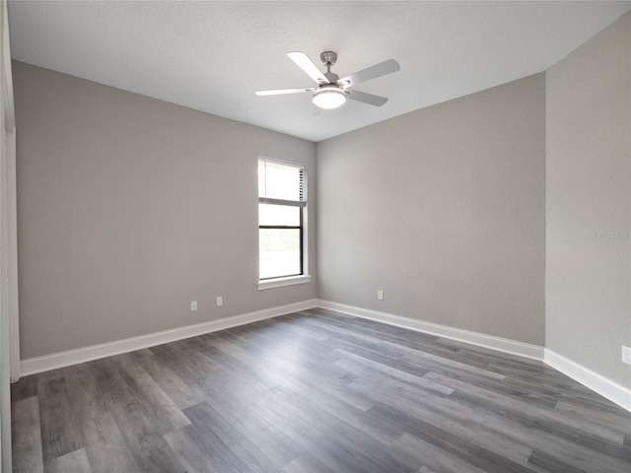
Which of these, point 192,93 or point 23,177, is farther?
point 192,93

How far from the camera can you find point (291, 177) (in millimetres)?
5070

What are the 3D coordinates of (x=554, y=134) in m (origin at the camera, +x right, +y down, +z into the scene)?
(2.16, -0.92, 2.90)

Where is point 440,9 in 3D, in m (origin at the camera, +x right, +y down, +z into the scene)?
(0.84, -1.54, 2.17)

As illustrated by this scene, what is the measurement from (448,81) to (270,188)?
2.66 metres

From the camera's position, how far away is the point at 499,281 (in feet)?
10.9

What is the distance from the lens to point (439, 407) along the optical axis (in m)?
2.26

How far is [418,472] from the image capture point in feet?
5.48

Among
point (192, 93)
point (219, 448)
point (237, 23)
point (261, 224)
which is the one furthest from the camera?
point (261, 224)

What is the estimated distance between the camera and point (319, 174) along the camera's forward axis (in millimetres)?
5234

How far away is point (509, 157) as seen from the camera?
3.24 meters

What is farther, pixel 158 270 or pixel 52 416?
pixel 158 270

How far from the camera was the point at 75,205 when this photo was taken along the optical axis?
9.98 ft

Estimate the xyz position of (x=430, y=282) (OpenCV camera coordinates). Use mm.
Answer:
(1386, 553, 3877)

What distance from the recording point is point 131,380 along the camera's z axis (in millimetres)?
2684

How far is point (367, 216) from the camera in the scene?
4.55 metres

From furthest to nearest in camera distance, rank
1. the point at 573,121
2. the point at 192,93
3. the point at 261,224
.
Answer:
the point at 261,224, the point at 192,93, the point at 573,121

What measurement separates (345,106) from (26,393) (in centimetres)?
399

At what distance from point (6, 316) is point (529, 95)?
169 inches

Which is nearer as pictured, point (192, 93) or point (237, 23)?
point (237, 23)

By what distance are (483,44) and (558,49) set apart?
66 cm

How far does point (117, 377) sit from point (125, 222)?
4.95 ft

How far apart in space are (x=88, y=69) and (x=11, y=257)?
69.4 inches
